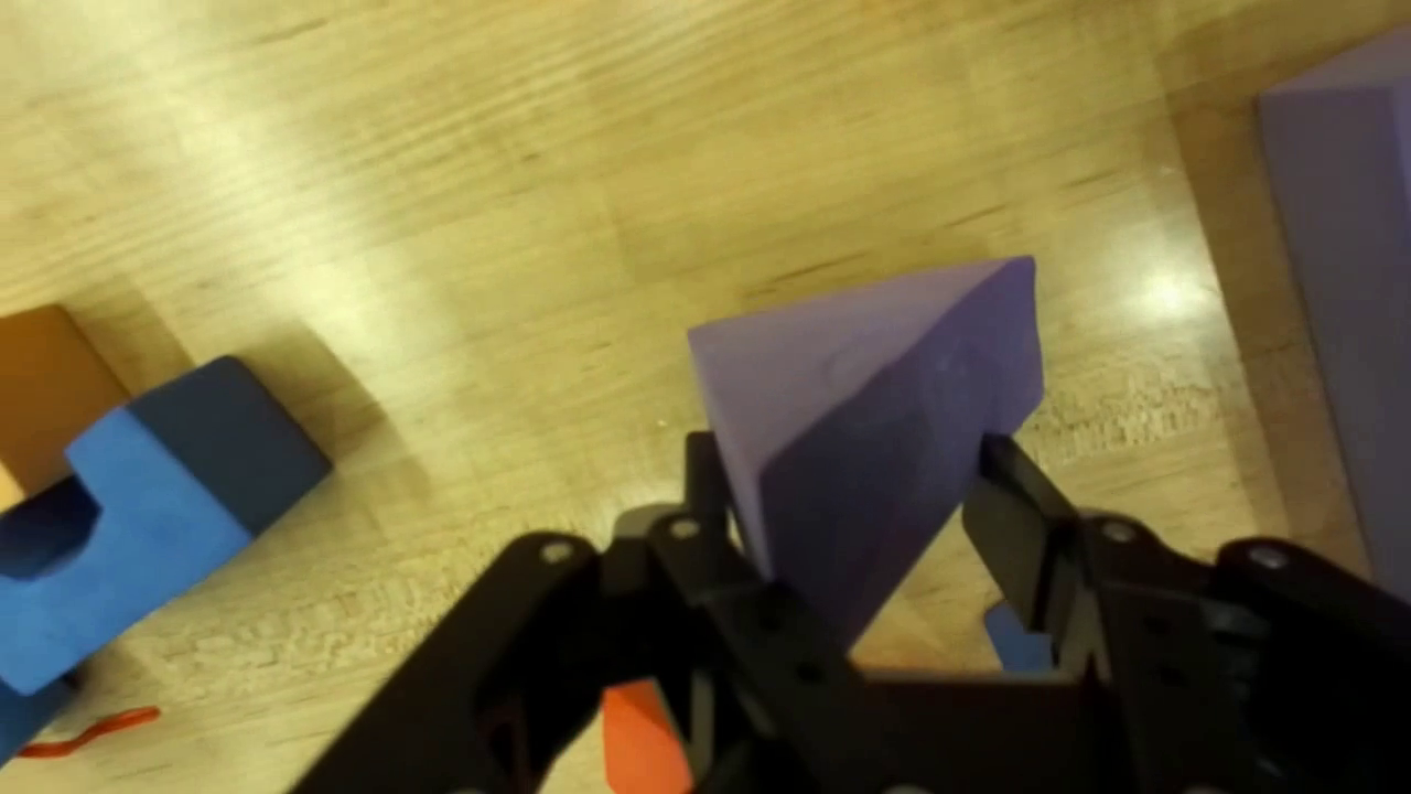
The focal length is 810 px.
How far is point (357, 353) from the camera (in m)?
0.195
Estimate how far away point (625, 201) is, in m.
0.181
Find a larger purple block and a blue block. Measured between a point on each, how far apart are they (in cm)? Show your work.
Larger purple block: pixel (1335, 117), depth ≈ 14.8 cm
Blue block: pixel (198, 461), depth ≈ 16.9 cm
Gap across the image ≈ 23.0 cm
Depth gap = 16.9 - 14.8 = 2.1 cm
Distance = √(gap across the image² + depth gap²) = √(23.0² + 2.1²) = 23.1 cm
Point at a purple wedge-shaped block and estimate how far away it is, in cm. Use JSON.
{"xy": [860, 382], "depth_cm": 13.9}
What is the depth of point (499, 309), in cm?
19.0
